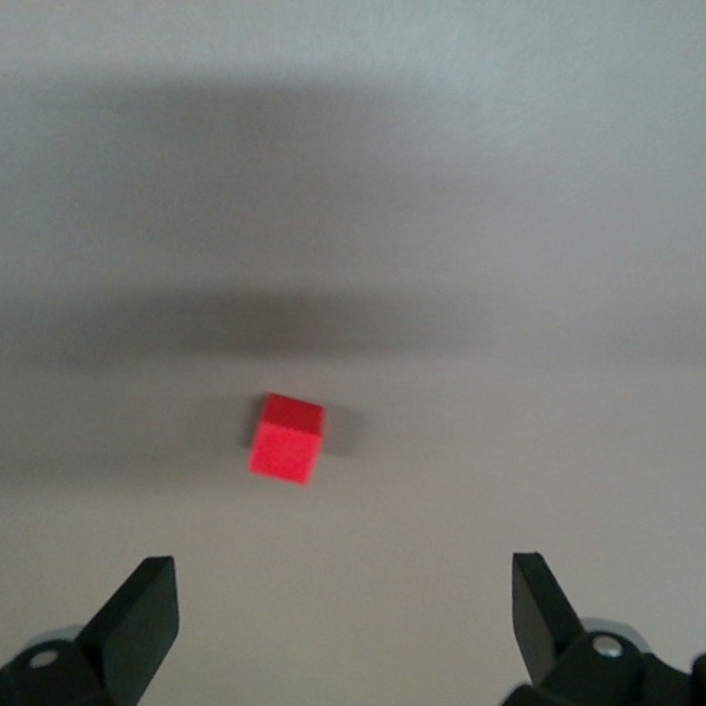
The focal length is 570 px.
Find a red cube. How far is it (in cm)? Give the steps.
Position in the image: (289, 434)
Opposite edges: (278, 477), (298, 400)
Size in the image = √((298 - 278)² + (477 - 400)²) = 80 px
Real size ≈ 4.6 cm
Distance from the camera = focal length × real size / size in the image = 570 × 4.6 / 80 = 32.8 cm
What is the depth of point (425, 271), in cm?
30.8
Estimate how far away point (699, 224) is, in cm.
30.0
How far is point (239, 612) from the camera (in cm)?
41.5
